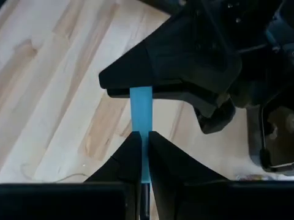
The distance from the camera to the slim light-blue utensil handle @ (142, 113) is 4.1 inches.
The distance from the camera to pixel (168, 152) is 3.2 inches.
The distance from the camera to pixel (48, 131) is 11.7 inches.
The distance from the camera to pixel (61, 75) is 12.9 inches.
The distance from the camera to pixel (247, 9) is 4.0 inches.
The distance from the camera to pixel (128, 16) is 15.5 inches.
Measured from the camera, pixel (223, 46) is 4.0 inches away.
The segment joining the slim light-blue utensil handle @ (142, 113) and pixel (168, 152) has a length of 1.2 inches.
